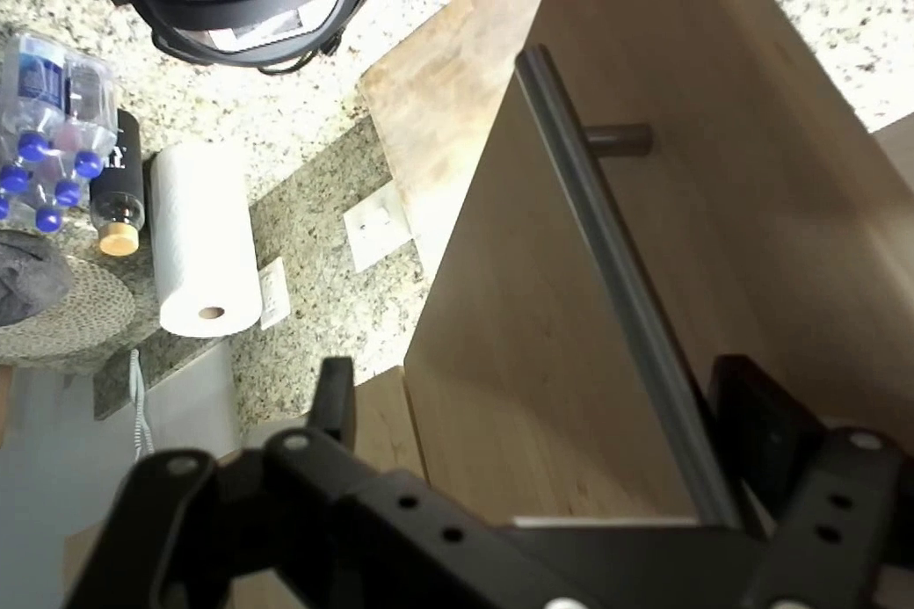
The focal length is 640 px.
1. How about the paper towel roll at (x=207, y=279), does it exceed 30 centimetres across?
nope
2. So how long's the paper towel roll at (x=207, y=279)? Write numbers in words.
thirty-two centimetres
